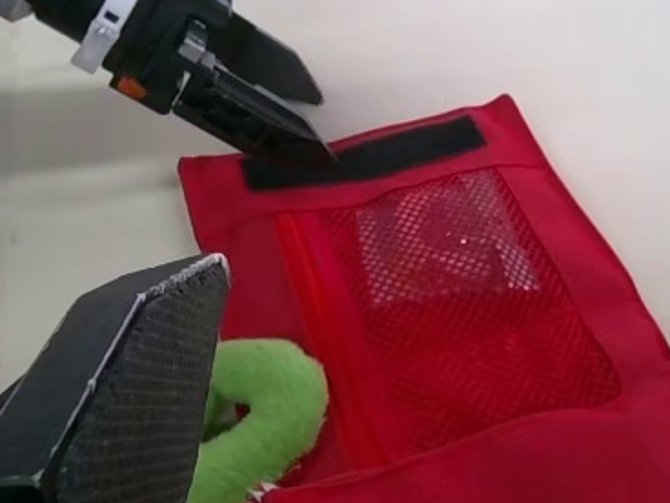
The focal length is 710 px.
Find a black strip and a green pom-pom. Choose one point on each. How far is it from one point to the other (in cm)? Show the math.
Black strip: pixel (421, 146), depth ~ 36.2 cm
Green pom-pom: pixel (264, 374), depth ~ 25.9 cm
Offset across the image ~ 11.5 cm
Depth offset = 36.2 - 25.9 = 10.3 cm
Distance = sqrt(offset across the image**2 + depth offset**2) = sqrt(11.5**2 + 10.3**2) = 15.4 cm
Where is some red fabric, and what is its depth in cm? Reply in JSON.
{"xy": [530, 492], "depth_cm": 24.0}
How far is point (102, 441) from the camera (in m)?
0.063
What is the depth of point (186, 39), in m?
0.304
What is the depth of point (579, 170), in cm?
36.5
